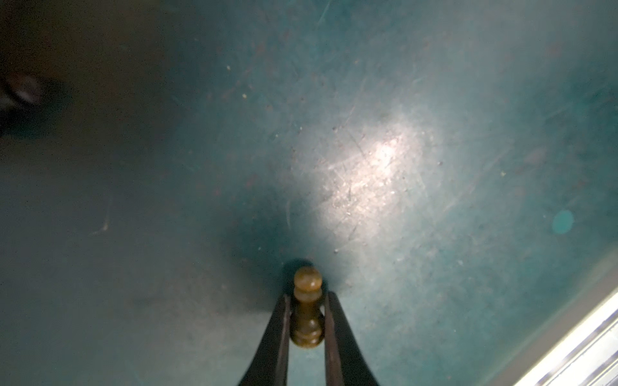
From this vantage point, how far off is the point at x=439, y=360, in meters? Looks like 0.115 meters.
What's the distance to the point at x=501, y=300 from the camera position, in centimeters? 11.0 centimeters.
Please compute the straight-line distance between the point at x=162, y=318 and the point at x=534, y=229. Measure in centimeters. Roughly 16.9 centimeters in a straight line.
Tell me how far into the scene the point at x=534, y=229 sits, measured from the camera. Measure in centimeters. 10.1 centimeters from the camera.
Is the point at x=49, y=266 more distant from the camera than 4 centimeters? Yes.
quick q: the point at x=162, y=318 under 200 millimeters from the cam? Yes.
